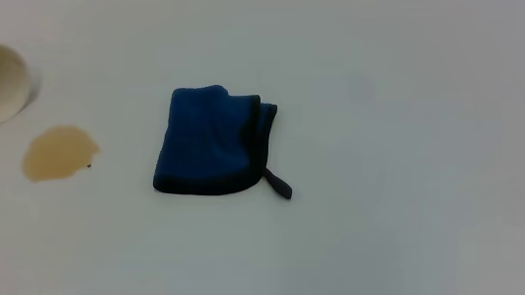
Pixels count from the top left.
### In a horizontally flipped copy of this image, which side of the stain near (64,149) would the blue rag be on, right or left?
left

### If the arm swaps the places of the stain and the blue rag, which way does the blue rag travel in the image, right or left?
left

